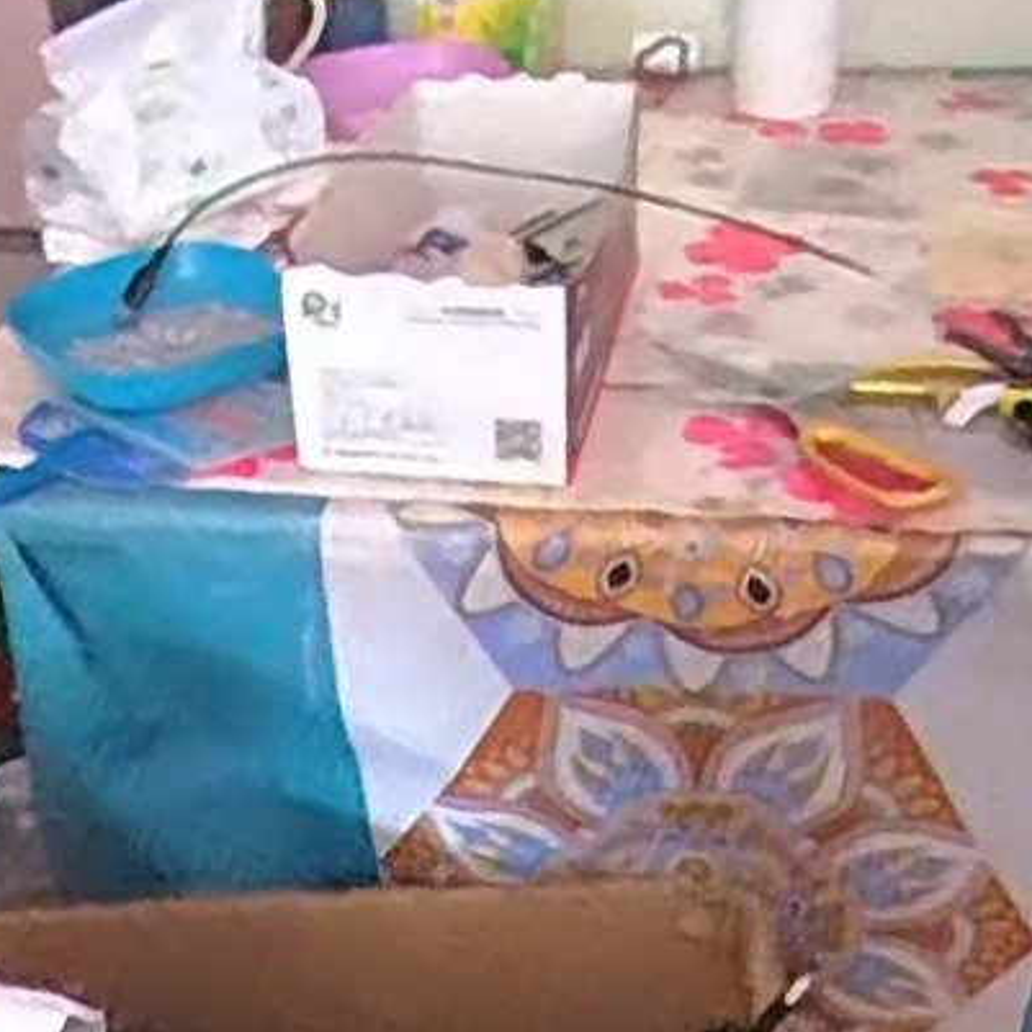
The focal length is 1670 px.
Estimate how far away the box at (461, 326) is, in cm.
81.2
